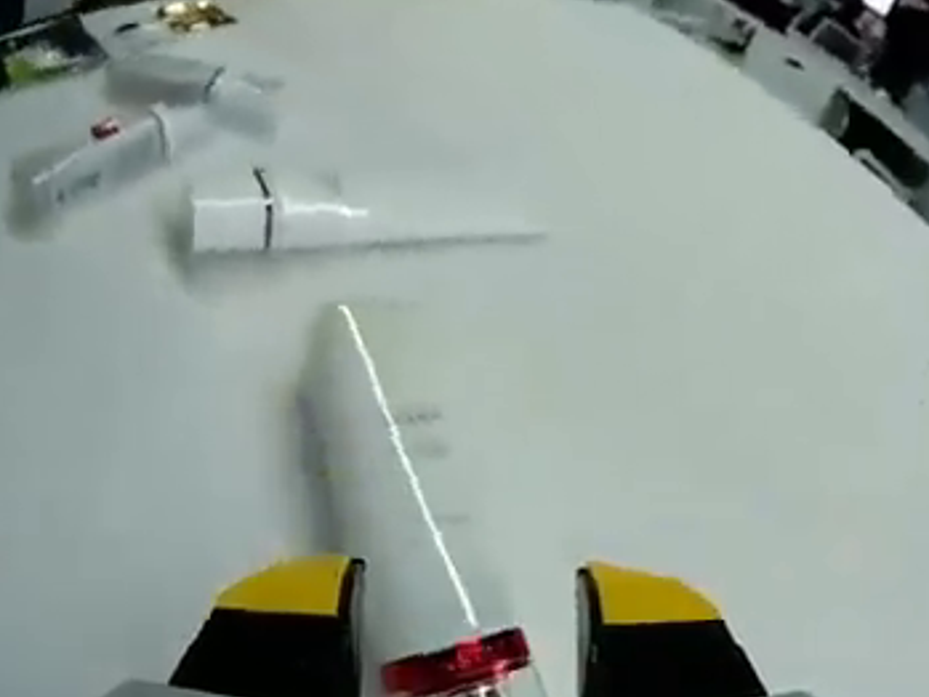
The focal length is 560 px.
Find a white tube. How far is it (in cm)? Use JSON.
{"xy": [267, 211], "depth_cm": 22.6}
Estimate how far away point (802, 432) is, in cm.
27.6
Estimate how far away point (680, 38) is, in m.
0.91
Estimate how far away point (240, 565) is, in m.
0.15
